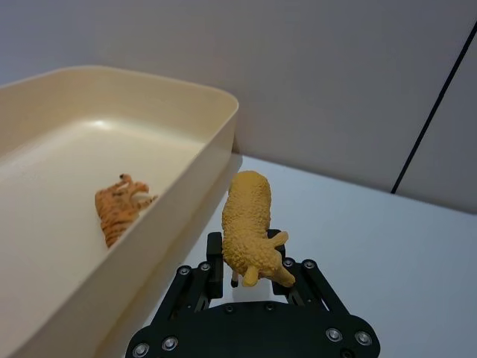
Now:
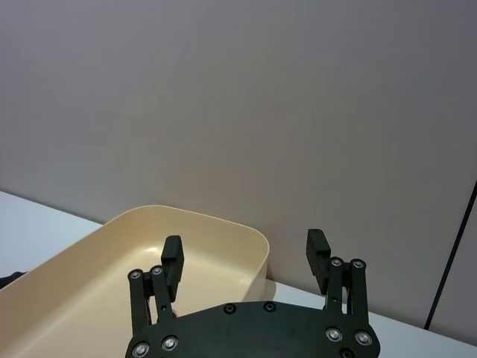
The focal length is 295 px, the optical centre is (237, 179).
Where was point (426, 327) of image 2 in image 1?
[393, 190]
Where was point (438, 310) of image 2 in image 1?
[408, 171]
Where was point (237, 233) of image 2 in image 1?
[198, 96]
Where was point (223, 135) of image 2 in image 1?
out of view
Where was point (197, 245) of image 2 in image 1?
[151, 117]
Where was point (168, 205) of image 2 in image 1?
[112, 68]
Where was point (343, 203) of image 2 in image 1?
[327, 46]
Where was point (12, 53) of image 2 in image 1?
out of view
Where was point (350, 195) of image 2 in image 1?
[336, 33]
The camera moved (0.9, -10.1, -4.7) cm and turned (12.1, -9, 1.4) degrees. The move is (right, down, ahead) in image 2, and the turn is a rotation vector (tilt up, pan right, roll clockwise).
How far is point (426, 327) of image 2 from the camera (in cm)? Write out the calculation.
Same point in image 1: (393, 190)
Lens distortion: small
Without the rotation = (393, 190) rotated by (-12.1, 9, -1.4) degrees = (466, 254)
Shift in y = 254 - 327 = -73 px
Pixels from centre = 254 - 179 = 75 px
Depth = (focal length * move down - pixels from centre * move ahead) / shift = (295 * (-10.1) - 75 * (-4.7)) / (-73) = (-2979.5 - (-352.5)) / (-73) = -2627 / (-73) = 36.0 cm
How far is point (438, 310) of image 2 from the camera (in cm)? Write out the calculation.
Same point in image 1: (408, 171)
Lens distortion: small
Without the rotation = (408, 171) rotated by (-12.1, 9, -1.4) degrees = (481, 231)
Shift in y = 231 - 310 = -79 px
Pixels from centre = 231 - 179 = 52 px
Depth = (focal length * move down - pixels from centre * move ahead) / shift = (295 * (-10.1) - 52 * (-4.7)) / (-79) = (-2979.5 - (-244.4)) / (-79) = -2735.1 / (-79) = 34.6 cm
